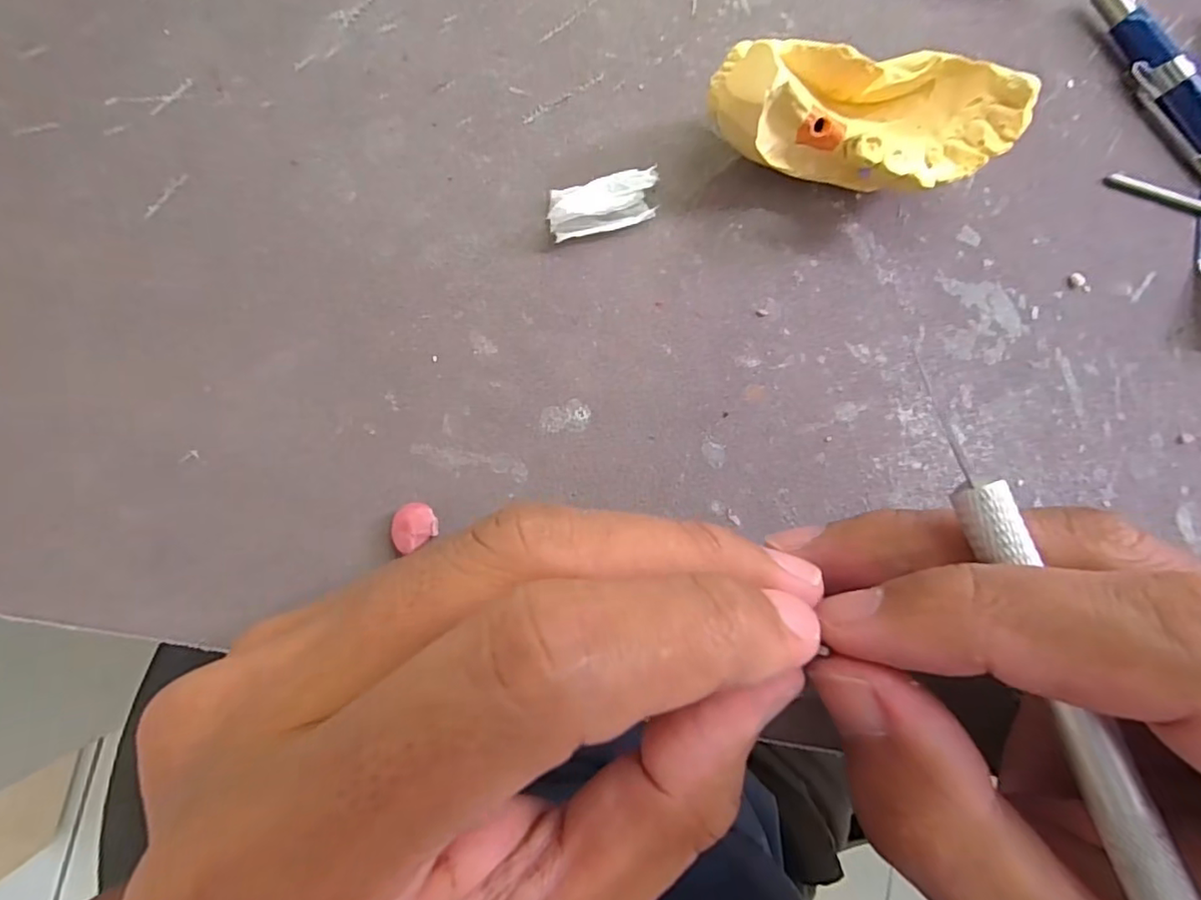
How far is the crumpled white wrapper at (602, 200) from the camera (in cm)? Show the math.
Endpoints: (547, 210), (658, 179)
Actual size ≈ 2.7 cm
Size in the image = √((658 - 547)² + (210 - 179)²) = 115 px
Focal length ≈ 580 px
Distance from the camera = focal length × actual size / size in the image = 580 × 2.7 / 115 = 13.6 cm
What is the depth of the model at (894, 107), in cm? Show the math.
Endpoints: (708, 103), (1027, 130)
Actual size ≈ 7.4 cm
Size in the image = √((1027 - 708)² + (130 - 103)²) = 320 px
Distance from the camera = focal length × actual size / size in the image = 580 × 7.4 / 320 = 13.4 cm
